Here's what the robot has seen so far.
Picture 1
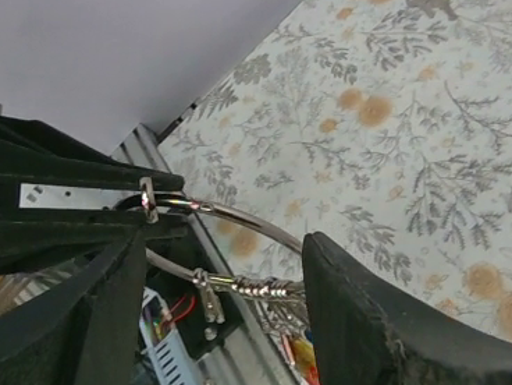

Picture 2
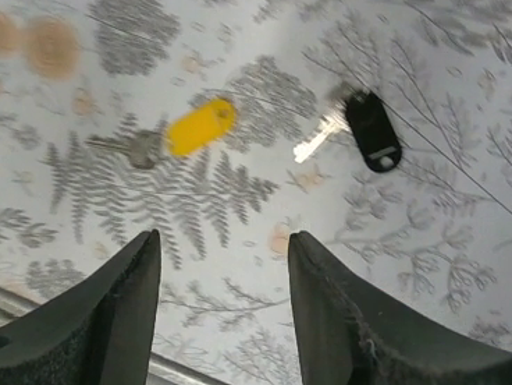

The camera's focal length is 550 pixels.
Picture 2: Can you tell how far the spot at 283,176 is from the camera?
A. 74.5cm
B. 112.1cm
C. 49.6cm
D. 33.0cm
D
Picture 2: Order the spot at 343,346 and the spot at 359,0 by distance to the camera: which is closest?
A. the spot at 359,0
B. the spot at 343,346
B
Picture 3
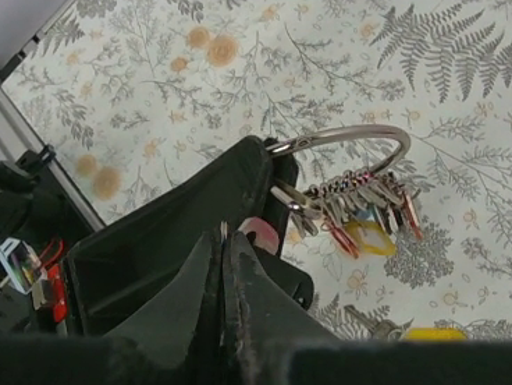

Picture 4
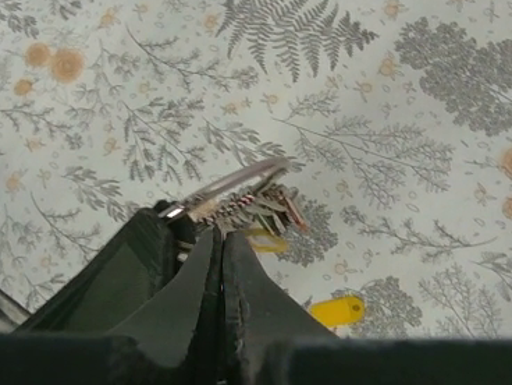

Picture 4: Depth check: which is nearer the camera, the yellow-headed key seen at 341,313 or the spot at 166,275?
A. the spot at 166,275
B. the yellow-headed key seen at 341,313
A
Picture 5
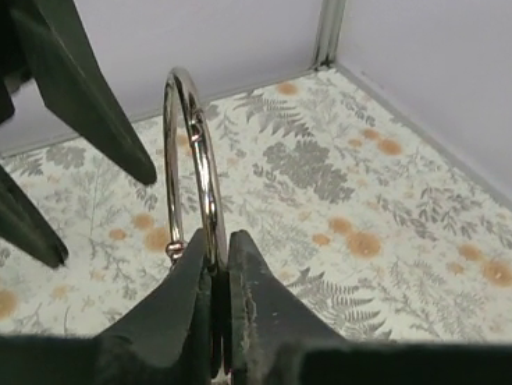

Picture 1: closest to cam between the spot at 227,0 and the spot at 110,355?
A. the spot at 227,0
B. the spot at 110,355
B
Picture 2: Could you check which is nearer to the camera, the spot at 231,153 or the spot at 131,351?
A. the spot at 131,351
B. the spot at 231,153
A
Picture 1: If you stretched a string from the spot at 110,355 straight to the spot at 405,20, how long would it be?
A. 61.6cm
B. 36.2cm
A
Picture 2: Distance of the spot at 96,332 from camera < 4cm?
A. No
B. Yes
A
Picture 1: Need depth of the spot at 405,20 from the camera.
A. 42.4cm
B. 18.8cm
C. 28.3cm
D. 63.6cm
D
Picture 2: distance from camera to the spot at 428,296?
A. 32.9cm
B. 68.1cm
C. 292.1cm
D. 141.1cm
A
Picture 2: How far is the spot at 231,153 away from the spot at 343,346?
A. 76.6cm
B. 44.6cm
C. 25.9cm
C
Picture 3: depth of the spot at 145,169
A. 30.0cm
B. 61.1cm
B
